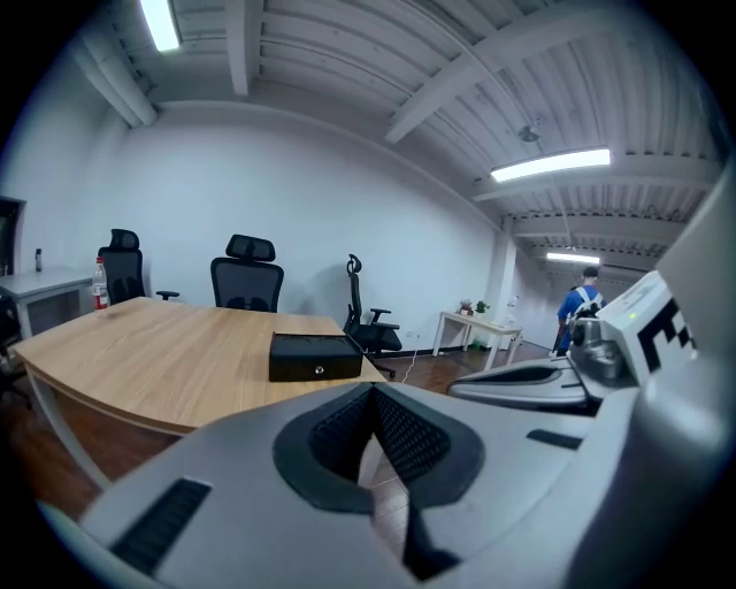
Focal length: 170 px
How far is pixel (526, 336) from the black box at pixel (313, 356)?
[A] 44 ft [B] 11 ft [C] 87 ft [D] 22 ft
[D]
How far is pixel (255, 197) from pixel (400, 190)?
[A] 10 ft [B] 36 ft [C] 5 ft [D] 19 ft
[C]
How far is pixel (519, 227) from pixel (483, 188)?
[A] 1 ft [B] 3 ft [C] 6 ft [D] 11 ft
[C]
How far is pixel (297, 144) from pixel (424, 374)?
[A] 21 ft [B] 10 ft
[B]
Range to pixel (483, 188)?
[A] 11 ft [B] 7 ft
[B]
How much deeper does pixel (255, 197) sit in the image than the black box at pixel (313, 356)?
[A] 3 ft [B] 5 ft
[A]
